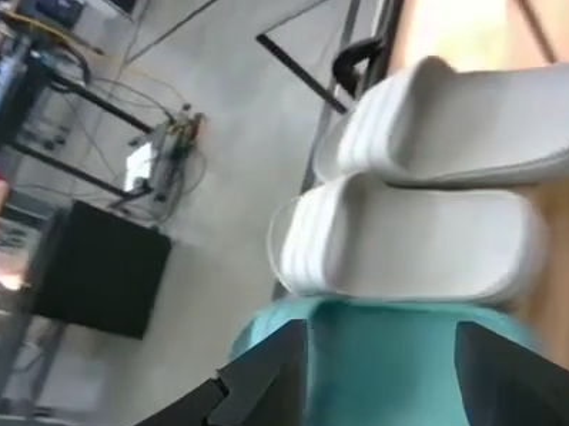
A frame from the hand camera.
**Operator question: how far should I jog the arm left/right and up/down to center on the pale grey slide located at (445, 128)? [cm] No need to be exact. Digits only. Use signs: + is right and up.**
[+7, +3]

**How much more forward travel do the fingers need to be level with the pale grey slide located at (445, 128)? [cm] No need to be exact. Digits only.**
27

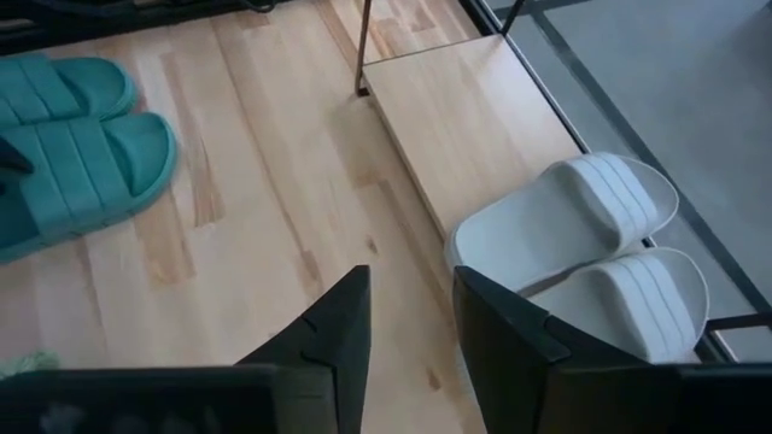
**How much more forward travel do the fingers need to be level with the pale grey rubbery slide sandal located at (567, 222)? [cm] No need to be exact. Digits only.**
26

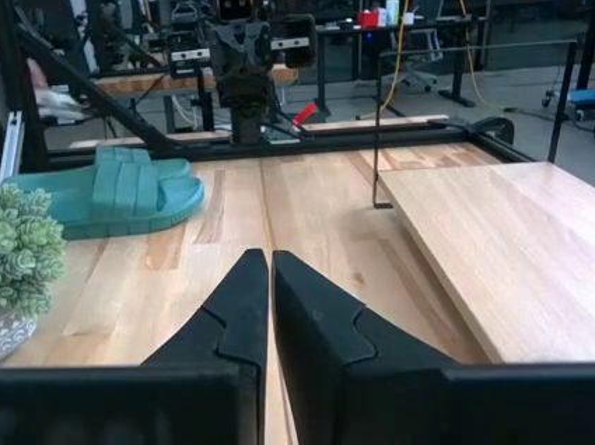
**How much more forward travel do the fingers need to be level with the teal slide located at (121, 198)? [cm] No need to be exact. Digits only.**
39

